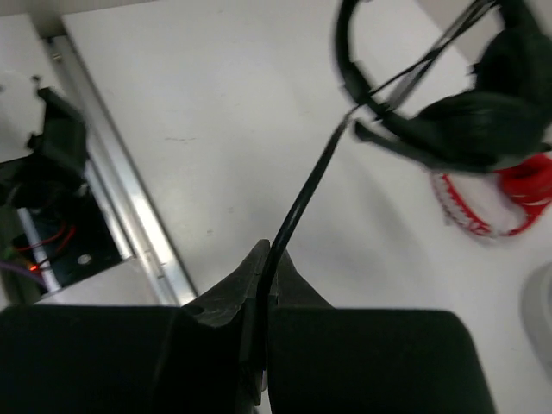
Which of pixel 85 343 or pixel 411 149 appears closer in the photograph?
pixel 85 343

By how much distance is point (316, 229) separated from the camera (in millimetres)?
464

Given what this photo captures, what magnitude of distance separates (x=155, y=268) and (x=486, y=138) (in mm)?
354

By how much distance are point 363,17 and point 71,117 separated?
1.961 feet

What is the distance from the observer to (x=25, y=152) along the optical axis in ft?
0.84

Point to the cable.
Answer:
[302,194]

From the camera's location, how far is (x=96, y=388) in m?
0.03

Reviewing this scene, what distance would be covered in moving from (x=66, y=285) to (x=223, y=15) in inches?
19.20

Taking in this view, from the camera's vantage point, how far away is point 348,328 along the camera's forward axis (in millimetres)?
32

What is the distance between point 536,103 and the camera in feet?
0.80

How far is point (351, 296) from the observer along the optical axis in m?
0.44

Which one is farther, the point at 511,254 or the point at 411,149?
the point at 511,254

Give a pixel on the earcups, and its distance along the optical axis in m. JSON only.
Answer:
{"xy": [483, 121], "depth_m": 0.241}

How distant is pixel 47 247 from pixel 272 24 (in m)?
0.50

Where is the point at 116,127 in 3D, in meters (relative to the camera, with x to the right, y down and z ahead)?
(-0.223, -0.103, 0.450)

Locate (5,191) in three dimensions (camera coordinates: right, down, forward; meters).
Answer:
(-0.239, -0.012, 0.287)

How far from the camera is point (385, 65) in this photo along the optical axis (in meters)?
0.64

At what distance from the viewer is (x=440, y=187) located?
533 millimetres

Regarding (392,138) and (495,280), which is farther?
(495,280)
